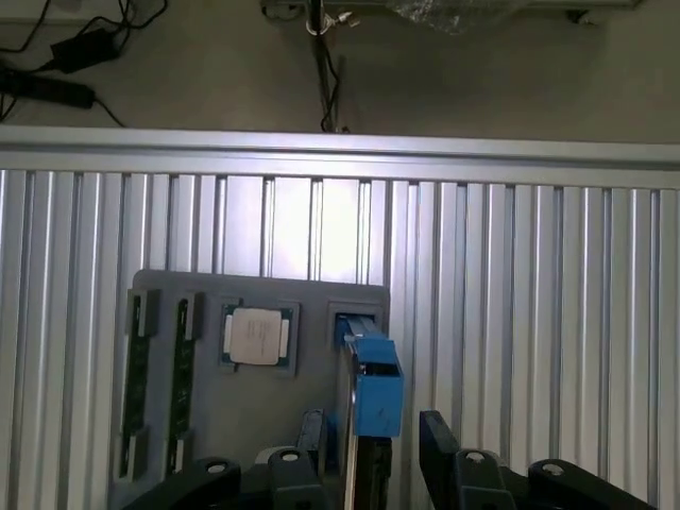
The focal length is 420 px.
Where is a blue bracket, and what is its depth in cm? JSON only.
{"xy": [378, 403], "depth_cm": 17.6}
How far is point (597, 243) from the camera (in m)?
0.340
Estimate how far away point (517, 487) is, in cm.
9.1
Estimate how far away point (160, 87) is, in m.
1.189
